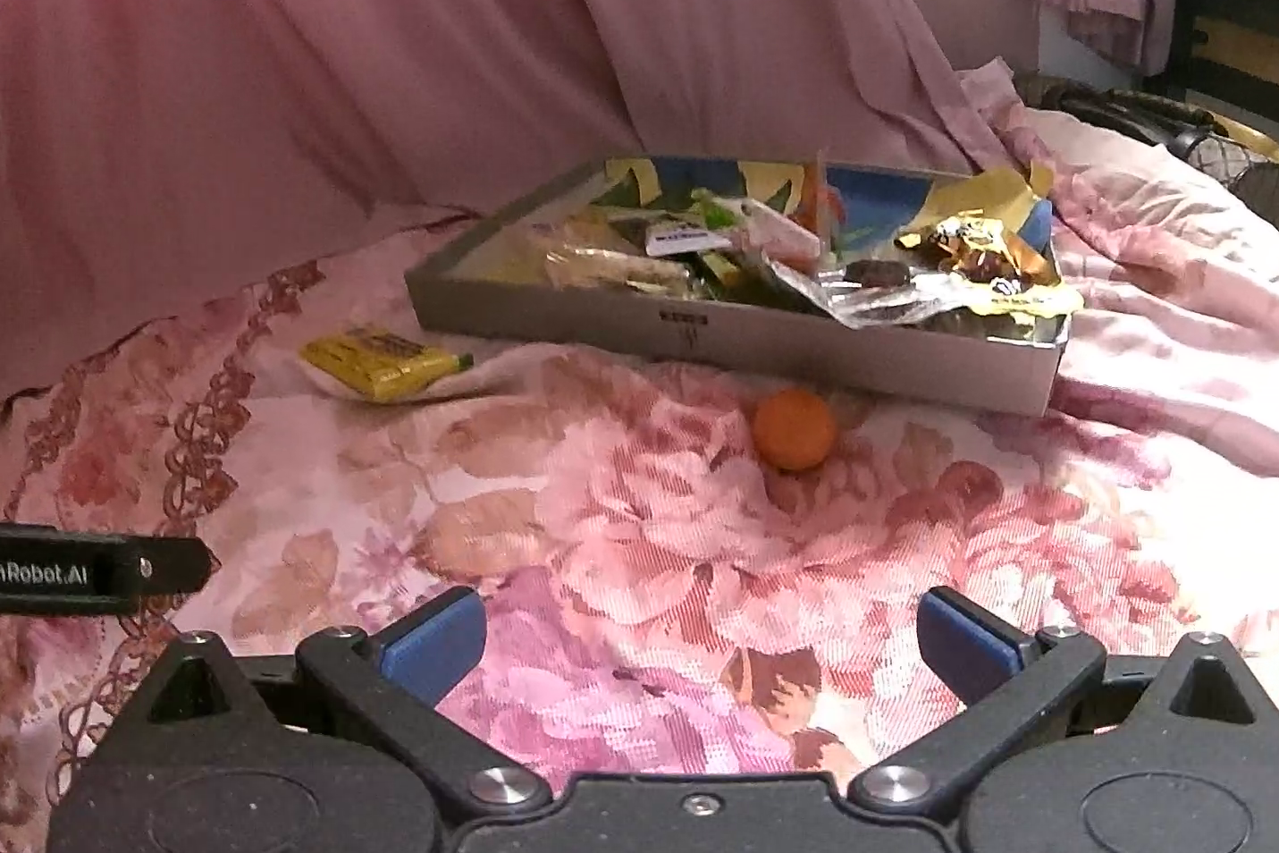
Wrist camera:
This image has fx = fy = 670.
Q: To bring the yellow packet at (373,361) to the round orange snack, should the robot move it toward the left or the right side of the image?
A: Right.
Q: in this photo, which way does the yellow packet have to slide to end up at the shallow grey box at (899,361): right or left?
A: Right.
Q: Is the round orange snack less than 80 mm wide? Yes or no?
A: Yes.
